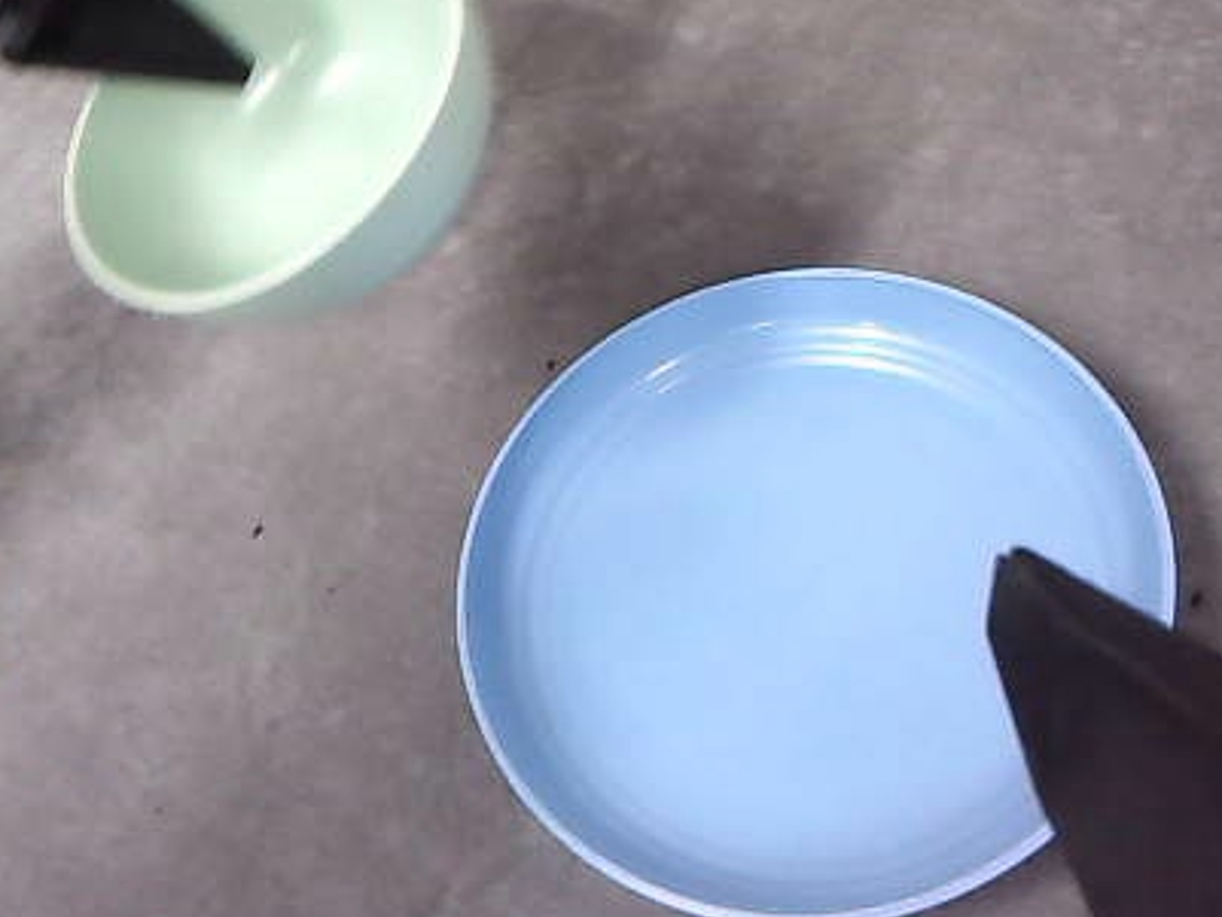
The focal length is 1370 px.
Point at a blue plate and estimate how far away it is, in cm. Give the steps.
Position in the image: (742, 531)
Edges: (637, 891), (966, 297)
Span in the image = √((966 − 637)² + (891 − 297)²) = 679 px
True span ≈ 19.6 cm
Depth = focal length × true span ÷ span in the image = 1370 × 19.6 ÷ 679 = 39.5 cm
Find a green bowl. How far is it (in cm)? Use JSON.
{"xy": [281, 196], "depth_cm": 45.7}
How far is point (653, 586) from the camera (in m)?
0.42
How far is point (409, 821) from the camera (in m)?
0.41
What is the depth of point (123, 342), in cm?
57.9
